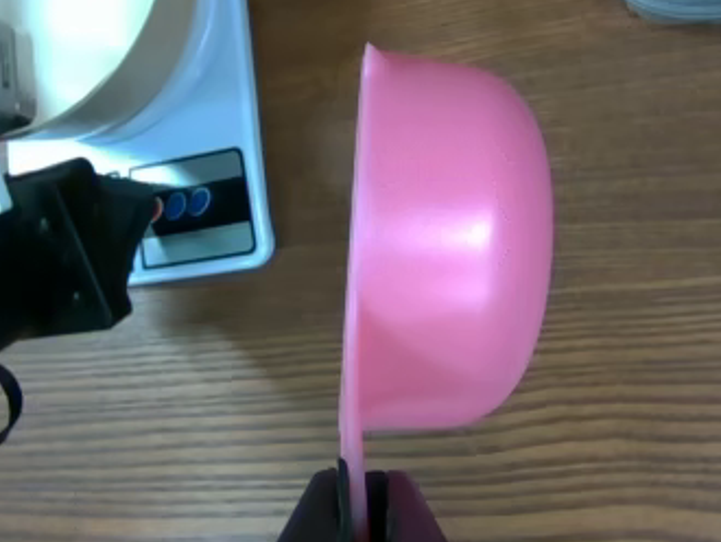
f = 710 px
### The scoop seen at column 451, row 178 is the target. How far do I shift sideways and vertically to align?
0.011m right and 0.043m up, roughly.

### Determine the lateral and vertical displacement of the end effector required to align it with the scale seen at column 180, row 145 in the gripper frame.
It's 0.099m left and 0.036m down in the gripper's frame.

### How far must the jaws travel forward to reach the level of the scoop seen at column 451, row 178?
About 0.011m.

